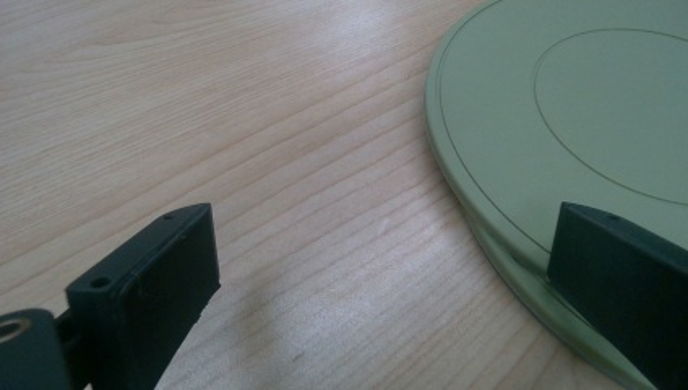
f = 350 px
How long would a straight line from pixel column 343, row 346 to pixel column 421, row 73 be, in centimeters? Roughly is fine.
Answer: 12 cm
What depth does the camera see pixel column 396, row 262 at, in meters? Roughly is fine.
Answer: 0.12 m
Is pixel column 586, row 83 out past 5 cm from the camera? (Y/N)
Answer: Y
